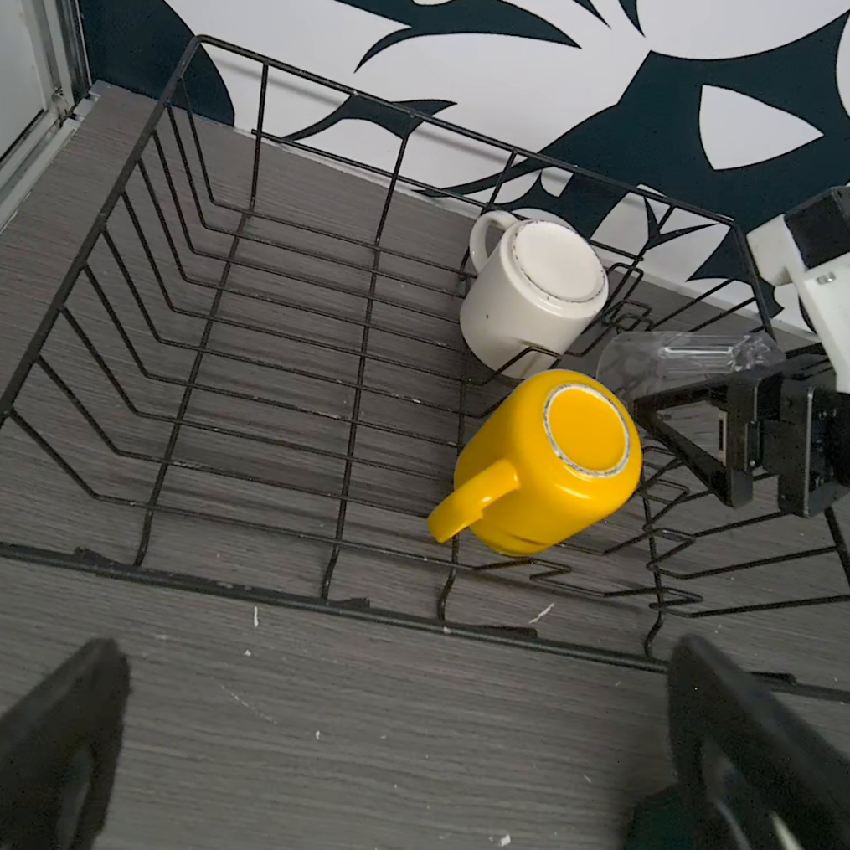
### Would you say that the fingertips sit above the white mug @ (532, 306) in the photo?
No.

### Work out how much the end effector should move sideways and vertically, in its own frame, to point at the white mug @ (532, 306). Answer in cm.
Right 9.6 cm and down 5.1 cm.

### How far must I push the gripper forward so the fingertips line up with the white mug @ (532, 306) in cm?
28.0 cm.

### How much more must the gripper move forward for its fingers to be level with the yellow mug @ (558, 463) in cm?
16.8 cm.

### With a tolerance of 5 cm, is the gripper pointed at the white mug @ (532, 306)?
No.

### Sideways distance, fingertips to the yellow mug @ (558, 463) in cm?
Right 8.7 cm.

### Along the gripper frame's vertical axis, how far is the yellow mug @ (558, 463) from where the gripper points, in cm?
Down 8.5 cm.

